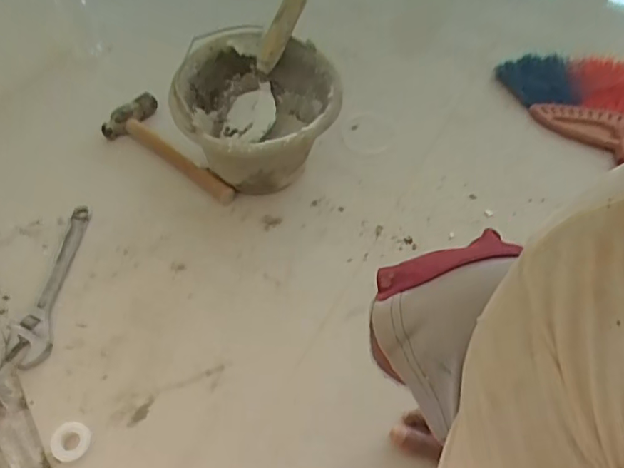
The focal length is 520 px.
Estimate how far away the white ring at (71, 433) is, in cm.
68.3
